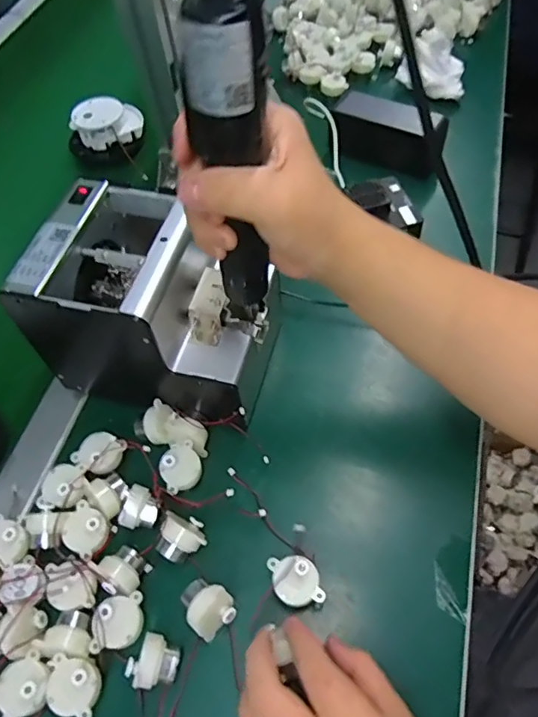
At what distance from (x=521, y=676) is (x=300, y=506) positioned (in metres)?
0.251

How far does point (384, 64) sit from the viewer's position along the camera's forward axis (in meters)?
0.732

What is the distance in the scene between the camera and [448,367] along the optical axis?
368 millimetres

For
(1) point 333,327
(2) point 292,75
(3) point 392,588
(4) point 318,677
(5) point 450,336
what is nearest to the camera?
(4) point 318,677

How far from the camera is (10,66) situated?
89.9cm

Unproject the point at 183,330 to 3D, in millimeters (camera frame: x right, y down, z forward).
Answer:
(-68, -23, 426)

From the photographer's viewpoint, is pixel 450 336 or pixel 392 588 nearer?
pixel 450 336

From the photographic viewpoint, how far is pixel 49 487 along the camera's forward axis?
41.9 cm

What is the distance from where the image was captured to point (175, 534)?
39.3cm

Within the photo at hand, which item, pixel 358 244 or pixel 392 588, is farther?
pixel 392 588

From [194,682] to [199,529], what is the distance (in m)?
0.102

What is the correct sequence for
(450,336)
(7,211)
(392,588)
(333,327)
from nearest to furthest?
(450,336) → (392,588) → (333,327) → (7,211)

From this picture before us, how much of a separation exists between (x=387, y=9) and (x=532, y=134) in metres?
0.703

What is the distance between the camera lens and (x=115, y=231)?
44.8 centimetres

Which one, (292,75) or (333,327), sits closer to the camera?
(333,327)

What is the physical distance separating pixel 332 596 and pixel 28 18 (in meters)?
0.995

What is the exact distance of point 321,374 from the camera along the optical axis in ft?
1.598

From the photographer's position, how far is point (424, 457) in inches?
17.59

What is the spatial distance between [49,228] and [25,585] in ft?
0.854

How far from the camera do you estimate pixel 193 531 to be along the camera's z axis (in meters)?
0.395

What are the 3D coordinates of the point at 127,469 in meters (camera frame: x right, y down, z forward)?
(-0.118, 0.093, 0.444)

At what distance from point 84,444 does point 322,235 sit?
263mm

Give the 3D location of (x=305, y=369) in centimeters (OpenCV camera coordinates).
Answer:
(3.4, 1.0, 49.2)
